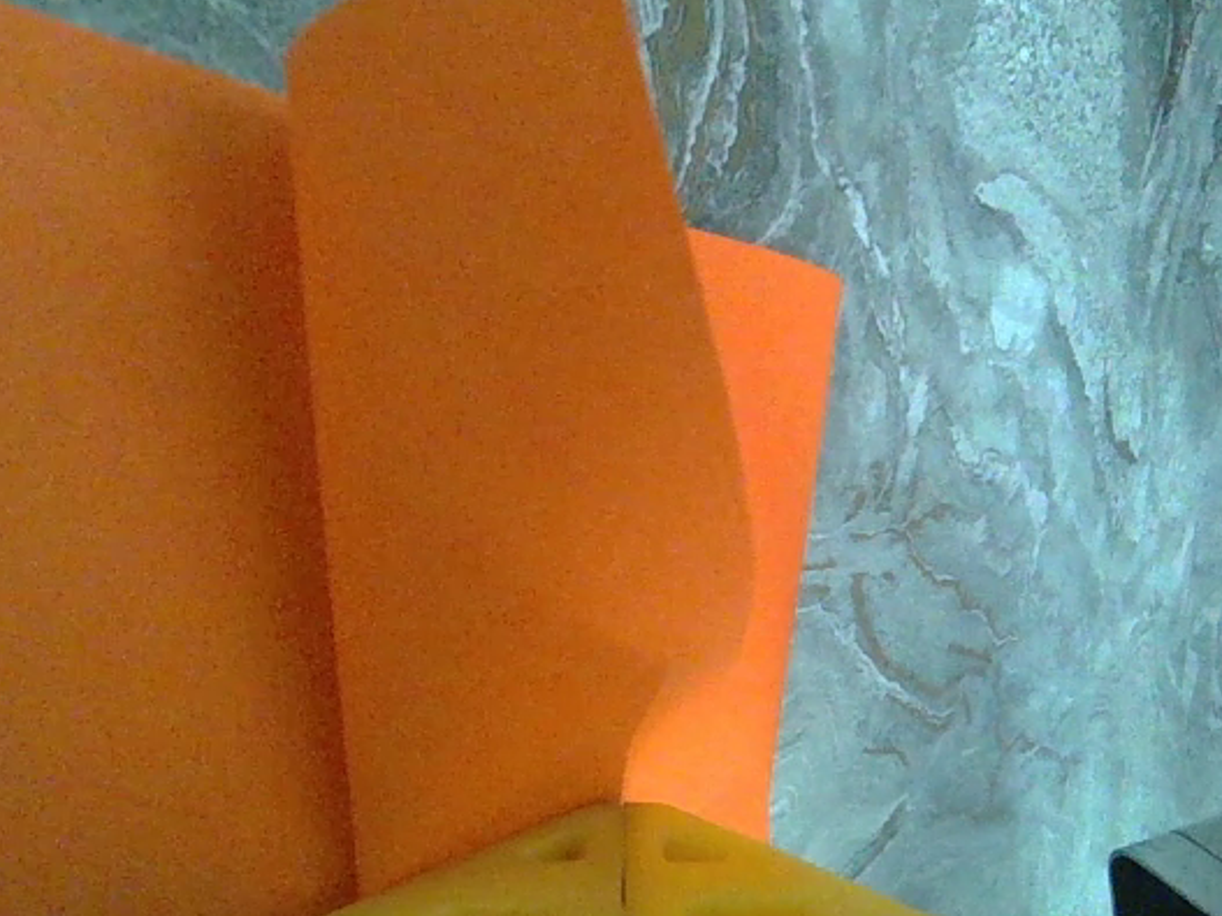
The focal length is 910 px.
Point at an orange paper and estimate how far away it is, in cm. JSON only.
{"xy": [513, 423], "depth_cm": 6.4}
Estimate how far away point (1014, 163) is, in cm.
14.1
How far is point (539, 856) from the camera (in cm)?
7.7
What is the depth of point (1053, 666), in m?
0.201
